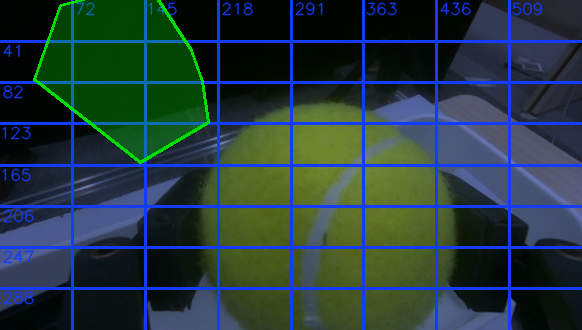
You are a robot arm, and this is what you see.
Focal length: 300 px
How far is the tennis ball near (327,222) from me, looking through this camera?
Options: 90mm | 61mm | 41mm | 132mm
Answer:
61mm
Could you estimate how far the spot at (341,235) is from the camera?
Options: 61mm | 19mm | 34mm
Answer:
61mm
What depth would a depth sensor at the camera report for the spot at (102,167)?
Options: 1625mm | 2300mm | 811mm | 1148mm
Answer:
1148mm
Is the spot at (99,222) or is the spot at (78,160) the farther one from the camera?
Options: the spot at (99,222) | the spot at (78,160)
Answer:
the spot at (78,160)
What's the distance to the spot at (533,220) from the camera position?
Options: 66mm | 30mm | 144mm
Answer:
144mm
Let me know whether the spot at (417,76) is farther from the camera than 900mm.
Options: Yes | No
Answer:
Yes
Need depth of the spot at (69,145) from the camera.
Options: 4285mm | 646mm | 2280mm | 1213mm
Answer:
1213mm
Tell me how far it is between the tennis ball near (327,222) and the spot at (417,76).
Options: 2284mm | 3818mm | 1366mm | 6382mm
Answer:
1366mm
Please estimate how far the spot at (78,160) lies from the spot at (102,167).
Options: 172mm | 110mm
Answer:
110mm
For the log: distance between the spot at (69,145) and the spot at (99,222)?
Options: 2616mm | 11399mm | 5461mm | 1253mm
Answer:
1253mm
